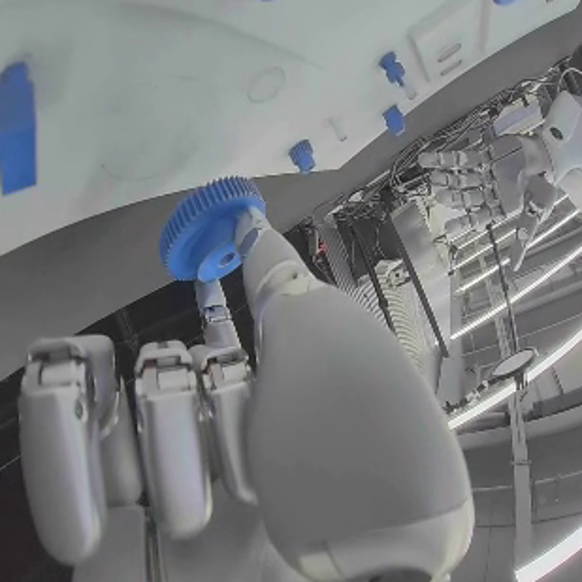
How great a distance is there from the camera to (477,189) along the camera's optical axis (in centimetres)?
27.0

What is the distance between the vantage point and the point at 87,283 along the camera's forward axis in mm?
199

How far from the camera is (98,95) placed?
0.228ft

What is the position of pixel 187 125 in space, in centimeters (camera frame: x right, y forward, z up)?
(-5.5, 12.0, 7.2)

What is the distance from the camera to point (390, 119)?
248mm

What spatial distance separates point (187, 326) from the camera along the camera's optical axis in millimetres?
716

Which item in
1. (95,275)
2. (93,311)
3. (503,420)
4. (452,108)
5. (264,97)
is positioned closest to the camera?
(264,97)

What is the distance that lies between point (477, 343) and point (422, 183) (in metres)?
4.365

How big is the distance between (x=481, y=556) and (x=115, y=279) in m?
3.283

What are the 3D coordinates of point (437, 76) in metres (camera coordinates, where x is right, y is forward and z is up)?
(0.143, 0.193, 0.171)

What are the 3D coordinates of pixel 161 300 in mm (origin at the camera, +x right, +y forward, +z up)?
(-374, 671, -18)

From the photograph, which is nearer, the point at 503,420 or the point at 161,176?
the point at 161,176

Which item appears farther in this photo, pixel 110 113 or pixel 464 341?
pixel 464 341

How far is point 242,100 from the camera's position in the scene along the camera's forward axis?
12.9cm

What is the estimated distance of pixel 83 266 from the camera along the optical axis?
17.1cm

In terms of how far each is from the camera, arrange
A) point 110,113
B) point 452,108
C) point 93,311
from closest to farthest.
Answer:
point 110,113
point 93,311
point 452,108

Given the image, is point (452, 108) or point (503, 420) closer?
point (452, 108)

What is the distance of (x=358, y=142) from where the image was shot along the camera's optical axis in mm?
307

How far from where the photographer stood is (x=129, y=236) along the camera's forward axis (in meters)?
0.188

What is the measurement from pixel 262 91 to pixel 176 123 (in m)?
0.052

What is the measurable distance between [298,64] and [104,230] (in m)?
0.160

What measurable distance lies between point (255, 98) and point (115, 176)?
0.283 feet

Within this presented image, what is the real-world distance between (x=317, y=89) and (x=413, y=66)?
0.344 feet
